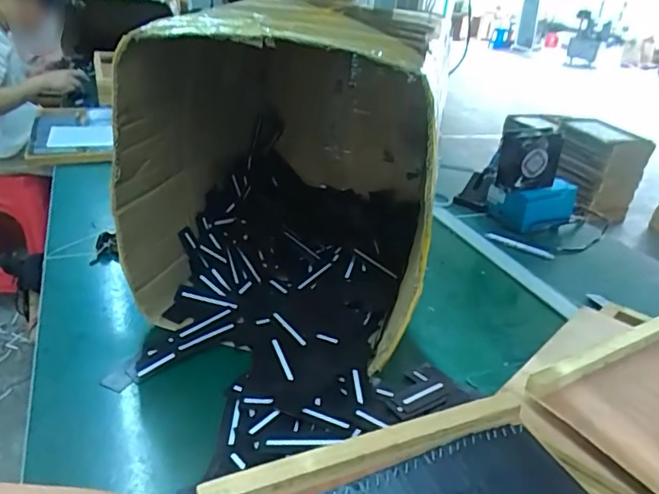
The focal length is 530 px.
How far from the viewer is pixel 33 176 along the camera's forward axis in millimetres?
1561

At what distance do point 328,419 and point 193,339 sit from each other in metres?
0.22

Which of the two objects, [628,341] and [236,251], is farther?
[236,251]

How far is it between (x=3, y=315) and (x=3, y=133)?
0.63 metres

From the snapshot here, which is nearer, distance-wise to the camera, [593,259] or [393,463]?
[393,463]

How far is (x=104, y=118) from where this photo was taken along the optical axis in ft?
4.44

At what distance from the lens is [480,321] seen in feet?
2.73

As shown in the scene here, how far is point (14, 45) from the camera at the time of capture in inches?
55.06

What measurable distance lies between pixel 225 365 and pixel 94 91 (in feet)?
4.16

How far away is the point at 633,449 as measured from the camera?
50.4cm

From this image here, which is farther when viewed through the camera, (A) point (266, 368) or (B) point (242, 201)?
(B) point (242, 201)

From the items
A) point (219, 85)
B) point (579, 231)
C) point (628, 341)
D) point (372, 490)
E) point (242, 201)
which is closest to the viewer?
point (372, 490)

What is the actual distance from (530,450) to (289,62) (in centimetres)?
62.8

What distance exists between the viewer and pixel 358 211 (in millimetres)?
926

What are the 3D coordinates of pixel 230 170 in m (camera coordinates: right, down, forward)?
(-0.151, -0.118, 0.813)

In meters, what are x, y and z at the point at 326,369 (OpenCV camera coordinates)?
(-0.004, 0.149, 0.649)

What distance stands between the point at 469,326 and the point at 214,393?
0.39m

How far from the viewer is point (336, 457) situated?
423 mm

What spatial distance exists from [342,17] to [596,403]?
50.6 cm

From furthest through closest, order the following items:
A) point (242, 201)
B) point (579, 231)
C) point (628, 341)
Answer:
point (579, 231)
point (242, 201)
point (628, 341)

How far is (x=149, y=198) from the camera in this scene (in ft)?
2.33

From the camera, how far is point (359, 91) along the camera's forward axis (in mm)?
848

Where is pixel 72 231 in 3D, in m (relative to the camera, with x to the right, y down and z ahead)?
(-0.569, -0.035, 1.184)
